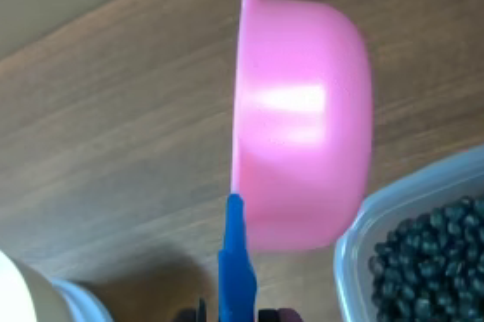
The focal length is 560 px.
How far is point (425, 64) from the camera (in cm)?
37.6
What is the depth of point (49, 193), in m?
0.484
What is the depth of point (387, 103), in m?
0.378
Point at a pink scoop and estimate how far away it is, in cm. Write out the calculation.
Pixel: (302, 78)
Edges: (296, 248), (309, 3)
Apparent size = sqrt((309 - 296)^2 + (248 - 3)^2) = 245 px
Actual size: about 6.1 cm
Depth = focal length * actual size / apparent size = 560 * 6.1 / 245 = 13.9 cm
